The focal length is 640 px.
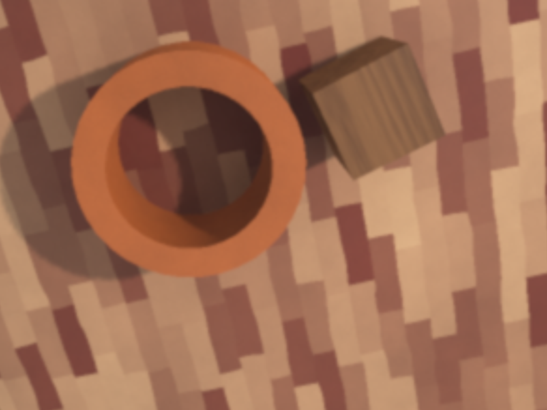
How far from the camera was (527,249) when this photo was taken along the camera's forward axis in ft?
1.221

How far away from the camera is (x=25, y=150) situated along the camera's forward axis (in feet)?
1.063

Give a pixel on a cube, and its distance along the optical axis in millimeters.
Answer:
[373,105], 290 millimeters

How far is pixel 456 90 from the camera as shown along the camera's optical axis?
0.339 m

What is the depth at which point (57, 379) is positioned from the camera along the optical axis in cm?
36.9

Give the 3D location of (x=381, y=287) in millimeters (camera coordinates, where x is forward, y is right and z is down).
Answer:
(371, 61, 47)

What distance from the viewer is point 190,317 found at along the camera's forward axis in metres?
0.365

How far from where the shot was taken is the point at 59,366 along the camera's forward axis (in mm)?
366

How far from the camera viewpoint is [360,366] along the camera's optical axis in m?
0.386

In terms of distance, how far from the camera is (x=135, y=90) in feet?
0.898
